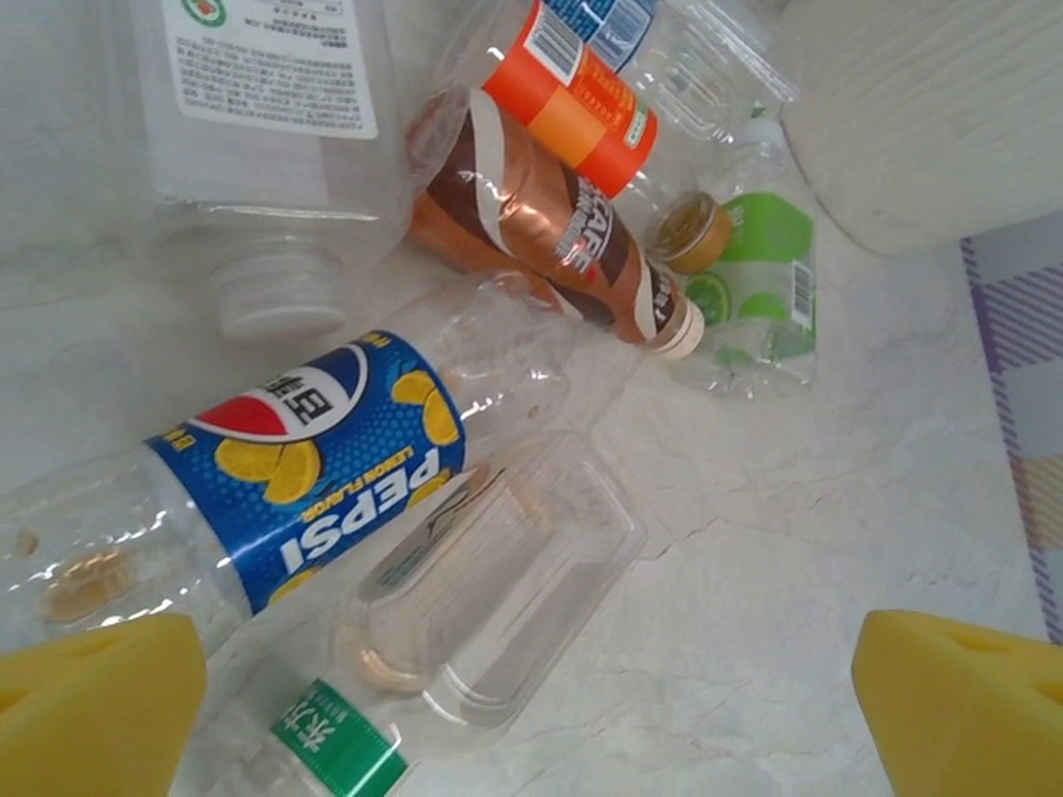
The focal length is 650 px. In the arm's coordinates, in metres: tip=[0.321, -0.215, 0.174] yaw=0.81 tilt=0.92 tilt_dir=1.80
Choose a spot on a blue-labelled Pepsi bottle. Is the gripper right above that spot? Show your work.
Blue-labelled Pepsi bottle: at (316, 465)
Spot straight below the gripper: (253, 613)
Error right in the image ≈ -0.003 m
Error up in the image ≈ 0.039 m
Image right, in the arm's axes = (cos(yaw), sin(yaw)) = (cos(0.81), sin(0.81)) = (0.689, 0.724)
Image up, in the arm's axes = (-sin(yaw), cos(yaw)) = (-0.724, 0.689)
Move = error right * image right + error up * image up = -0.003 * (0.689, 0.724) + 0.039 * (-0.724, 0.689) = (-0.030, 0.025) m
Goal = tip + move = (0.321, -0.215) + (-0.030, 0.025) = (0.291, -0.190) m
Distance to move = sqrt((-0.030)^2 + 0.025^2) = 0.039 m
Lined up (within 0.02 m)? 0.039 >= 0.02, so no
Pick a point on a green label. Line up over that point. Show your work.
Green label: at (338, 741)
Spot straight below the gripper: (253, 613)
Error right in the image ≈ 0.014 m
Error up in the image ≈ -0.032 m
Image right, in the arm's axes = (cos(yaw), sin(yaw)) = (cos(0.81), sin(0.81)) = (0.689, 0.724)
Image up, in the arm's axes = (-sin(yaw), cos(yaw)) = (-0.724, 0.689)
Move = error right * image right + error up * image up = 0.014 * (0.689, 0.724) + (-0.032) * (-0.724, 0.689) = (0.033, -0.012) m
Goal = tip + move = (0.321, -0.215) + (0.033, -0.012) = (0.354, -0.227) m
Distance to move = sqrt(0.033^2 + (-0.012)^2) = 0.035 m
Lined up to begin with (within 0.02 m)? 0.035 >= 0.02, so no
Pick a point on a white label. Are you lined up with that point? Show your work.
White label: at (269, 70)
Spot straight below the gripper: (253, 613)
Error right in the image ≈ -0.026 m (as if seen from straight overhead; perspective puts the point's pixel right of the landing spot)
Error up in the image ≈ 0.159 m
Image right, in the arm's axes = (cos(yaw), sin(yaw)) = (cos(0.81), sin(0.81)) = (0.689, 0.724)
Image up, in the arm's axes = (-sin(yaw), cos(yaw)) = (-0.724, 0.689)
Move = error right * image right + error up * image up = -0.026 * (0.689, 0.724) + 0.159 * (-0.724, 0.689) = (-0.133, 0.091) m
Goal = tip + move = (0.321, -0.215) + (-0.133, 0.091) = (0.188, -0.124) m
Distance to move = sqrt((-0.133)^2 + 0.091^2) = 0.161 m
Lined up (within 0.02 m)? 0.161 >= 0.02, so no
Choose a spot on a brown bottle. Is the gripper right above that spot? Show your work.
Brown bottle: at (557, 233)
Spot straight below the gripper: (253, 613)
Error right in the image ≈ 0.080 m
Error up in the image ≈ 0.135 m
Image right, in the arm's axes = (cos(yaw), sin(yaw)) = (cos(0.81), sin(0.81)) = (0.689, 0.724)
Image up, in the arm's axes = (-sin(yaw), cos(yaw)) = (-0.724, 0.689)
Move = error right * image right + error up * image up = 0.080 * (0.689, 0.724) + 0.135 * (-0.724, 0.689) = (-0.043, 0.151) m
Goal = tip + move = (0.321, -0.215) + (-0.043, 0.151) = (0.278, -0.064) m
Distance to move = sqrt((-0.043)^2 + 0.151^2) = 0.157 m
Lined up (within 0.02 m)? 0.157 >= 0.02, so no
